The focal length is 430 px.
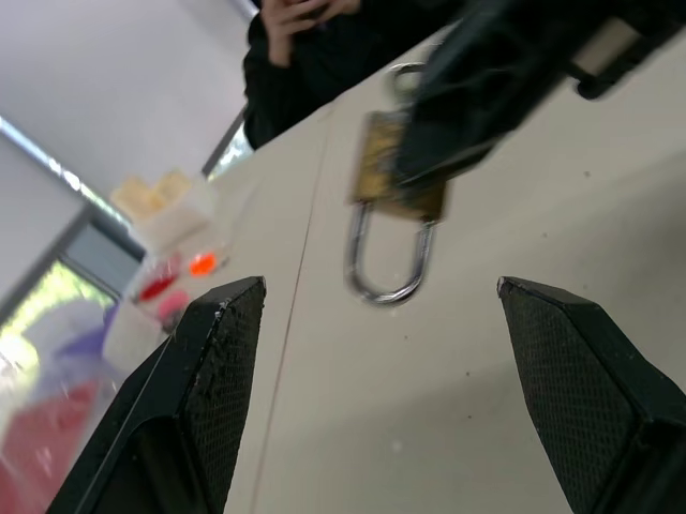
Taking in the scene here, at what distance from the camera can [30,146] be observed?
93.0 centimetres

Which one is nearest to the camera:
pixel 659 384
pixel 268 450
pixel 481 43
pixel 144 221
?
pixel 659 384

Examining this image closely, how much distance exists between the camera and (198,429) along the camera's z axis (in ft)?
0.206

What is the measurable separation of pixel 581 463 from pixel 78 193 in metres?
1.162

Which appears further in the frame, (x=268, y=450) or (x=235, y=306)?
(x=268, y=450)

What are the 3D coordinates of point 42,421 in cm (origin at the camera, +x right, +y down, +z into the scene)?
(-22.7, 12.3, 31.6)

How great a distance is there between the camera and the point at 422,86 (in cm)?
9.7

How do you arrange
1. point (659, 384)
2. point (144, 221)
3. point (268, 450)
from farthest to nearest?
point (144, 221) > point (268, 450) > point (659, 384)

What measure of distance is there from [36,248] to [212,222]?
1.489 ft

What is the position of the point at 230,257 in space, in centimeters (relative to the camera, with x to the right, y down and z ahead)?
(-13.6, -0.2, 51.4)

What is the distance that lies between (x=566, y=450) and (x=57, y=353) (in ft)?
1.351

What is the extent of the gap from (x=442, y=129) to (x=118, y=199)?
0.712 meters

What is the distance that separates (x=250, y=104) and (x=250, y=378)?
992mm

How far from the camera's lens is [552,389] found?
0.077 meters

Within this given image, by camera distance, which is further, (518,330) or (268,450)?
(268,450)

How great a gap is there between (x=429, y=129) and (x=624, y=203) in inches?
7.26

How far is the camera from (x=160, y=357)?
66 mm

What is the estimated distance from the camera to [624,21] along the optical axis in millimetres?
100

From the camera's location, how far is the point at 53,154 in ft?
3.241

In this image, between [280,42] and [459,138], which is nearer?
[459,138]

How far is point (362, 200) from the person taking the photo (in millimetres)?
105

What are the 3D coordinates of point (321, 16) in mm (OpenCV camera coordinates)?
(-40, -450, 777)

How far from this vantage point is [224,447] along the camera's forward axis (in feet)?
0.237
